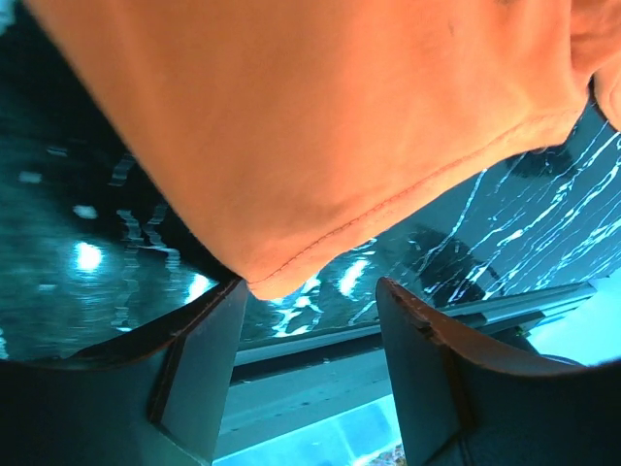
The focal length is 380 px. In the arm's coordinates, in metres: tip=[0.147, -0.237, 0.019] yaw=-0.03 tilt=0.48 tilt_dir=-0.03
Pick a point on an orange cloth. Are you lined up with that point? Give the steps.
Orange cloth: pixel (294, 125)
Going straight down, the gripper lands at: (300, 274)
Offset right in the image ≈ 0.000 m
Offset up in the image ≈ 0.066 m
Image right, in the arm's axes = (cos(yaw), sin(yaw)) = (cos(-0.03), sin(-0.03)) = (1.000, -0.030)
Image up, in the arm's axes = (-sin(yaw), cos(yaw)) = (0.030, 1.000)
Move = offset right × image right + offset up × image up = 0.000 × (1.000, -0.030) + 0.066 × (0.030, 1.000) = (0.002, 0.066) m
Target = tip + move = (0.147, -0.237) + (0.002, 0.066) = (0.149, -0.171) m
Distance to move = √(0.002² + 0.066²) = 0.066 m
Lined up (within 0.02 m)? 0.066 ≥ 0.02, so no
